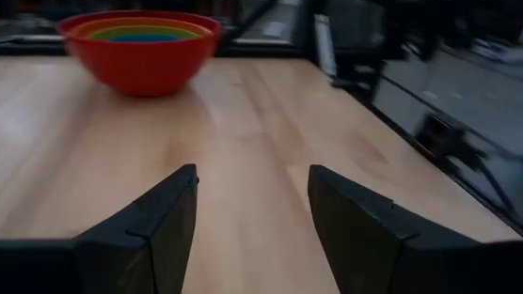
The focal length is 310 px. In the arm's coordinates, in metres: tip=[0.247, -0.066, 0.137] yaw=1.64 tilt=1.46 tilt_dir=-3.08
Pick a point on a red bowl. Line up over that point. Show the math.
Red bowl: at (140, 50)
Where the gripper would land: below the image
Gap right in the image ≈ -0.133 m
Gap up in the image ≈ 0.329 m
Image right, in the arm's axes = (cos(yaw), sin(yaw)) = (cos(1.64), sin(1.64)) = (-0.069, 0.998)
Image up, in the arm's axes = (-sin(yaw), cos(yaw)) = (-0.998, -0.069)
Move = gap right * image right + gap up * image up = -0.133 * (-0.069, 0.998) + 0.329 * (-0.998, -0.069) = (-0.319, -0.155) m
Target = tip + move = (0.247, -0.066) + (-0.319, -0.155) = (-0.072, -0.221) m
Length of the move = sqrt((-0.319)^2 + (-0.155)^2) = 0.355 m
Lined up already (within 0.02 m)? 0.355 >= 0.02, so no
